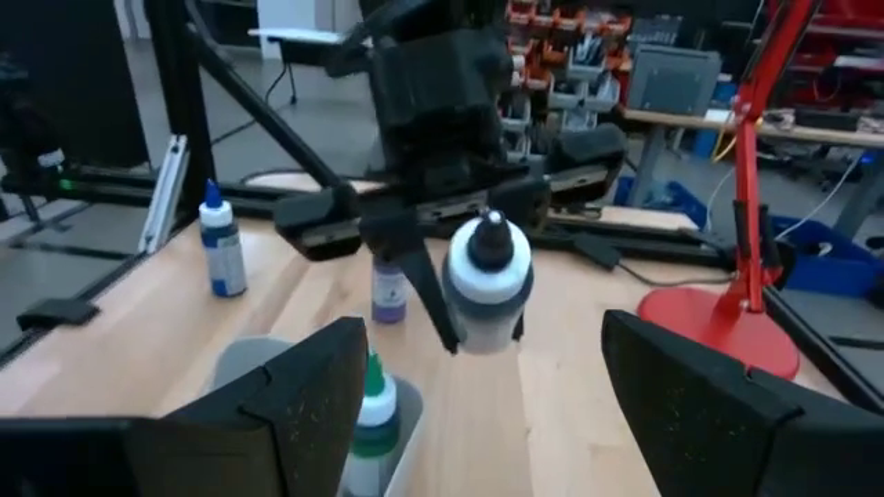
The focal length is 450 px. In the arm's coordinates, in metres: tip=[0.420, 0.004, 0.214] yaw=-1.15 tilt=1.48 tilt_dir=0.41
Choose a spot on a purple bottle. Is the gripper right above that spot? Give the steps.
Purple bottle: pixel (388, 278)
Where the gripper would land: below the picture
Offset right in the picture ≈ -0.051 m
Offset up in the picture ≈ 0.271 m
Picture right, in the arm's axes = (cos(yaw), sin(yaw)) = (cos(-1.15), sin(-1.15)) = (0.408, -0.913)
Picture up, in the arm's axes = (-sin(yaw), cos(yaw)) = (0.913, 0.408)
Move = offset right · picture right + offset up · picture up = -0.051 · (0.408, -0.913) + 0.271 · (0.913, 0.408) = (0.227, 0.157) m
Target = tip + move = (0.420, 0.004) + (0.227, 0.157) = (0.647, 0.161) m
Distance to move = √(0.227² + 0.157²) = 0.276 m
Lined up (within 0.02 m)? 0.276 ≥ 0.02, so no
